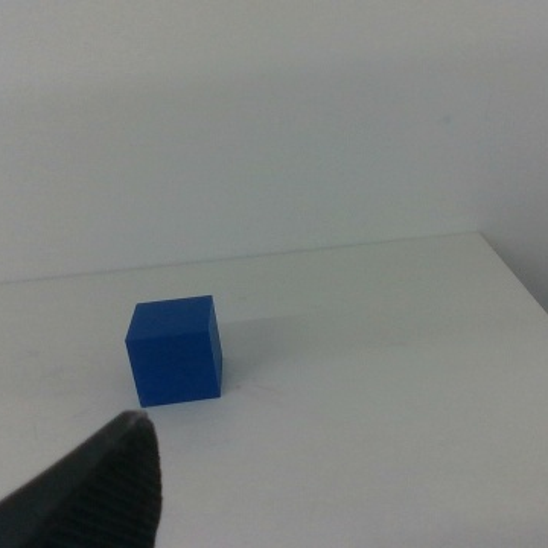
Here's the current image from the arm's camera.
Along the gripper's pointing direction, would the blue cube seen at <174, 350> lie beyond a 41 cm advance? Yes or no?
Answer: no
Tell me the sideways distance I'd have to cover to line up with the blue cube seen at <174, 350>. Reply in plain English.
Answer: With respect to the gripper tips, the lateral displacement of the blue cube seen at <174, 350> is 10.5 cm left.
